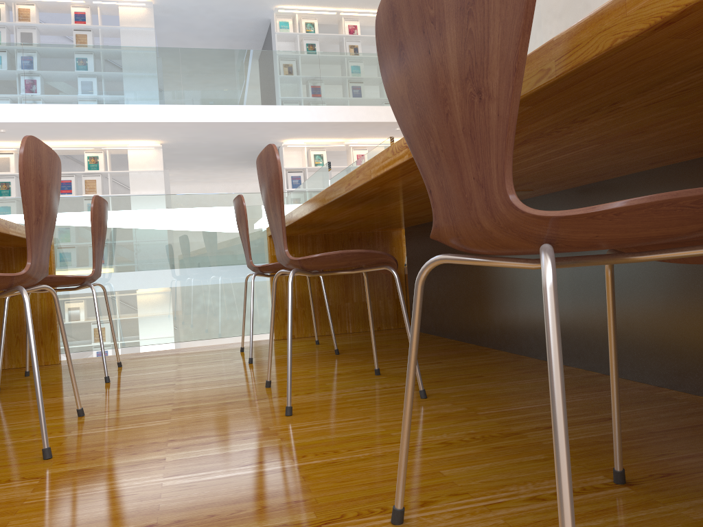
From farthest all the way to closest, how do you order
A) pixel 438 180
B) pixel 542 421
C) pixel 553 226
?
1. pixel 542 421
2. pixel 438 180
3. pixel 553 226

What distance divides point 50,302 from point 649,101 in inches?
107

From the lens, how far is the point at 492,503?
0.89m

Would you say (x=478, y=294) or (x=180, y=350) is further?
(x=180, y=350)

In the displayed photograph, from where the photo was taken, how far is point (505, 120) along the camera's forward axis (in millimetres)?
551

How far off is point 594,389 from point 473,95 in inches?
48.2

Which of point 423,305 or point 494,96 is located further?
point 423,305

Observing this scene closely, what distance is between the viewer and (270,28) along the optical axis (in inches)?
380

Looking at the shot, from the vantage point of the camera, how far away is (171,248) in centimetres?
314

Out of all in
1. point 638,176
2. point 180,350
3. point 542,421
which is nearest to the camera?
point 542,421

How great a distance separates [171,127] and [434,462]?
754cm

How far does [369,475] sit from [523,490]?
26cm

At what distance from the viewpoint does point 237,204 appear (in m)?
2.57

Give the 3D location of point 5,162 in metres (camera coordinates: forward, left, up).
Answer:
(8.21, 4.67, 1.36)

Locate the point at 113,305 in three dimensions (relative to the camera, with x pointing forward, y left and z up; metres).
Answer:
(3.04, 1.19, -0.21)

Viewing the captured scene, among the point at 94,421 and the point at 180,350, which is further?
the point at 180,350

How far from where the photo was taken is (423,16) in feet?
2.09

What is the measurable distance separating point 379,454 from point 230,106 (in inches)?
286

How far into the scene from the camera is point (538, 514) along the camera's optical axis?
84 centimetres

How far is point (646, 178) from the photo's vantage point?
1.56 metres

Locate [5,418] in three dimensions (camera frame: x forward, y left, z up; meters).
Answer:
(1.70, 0.96, -0.43)

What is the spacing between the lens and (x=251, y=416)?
1536 mm

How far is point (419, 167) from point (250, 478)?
64 cm
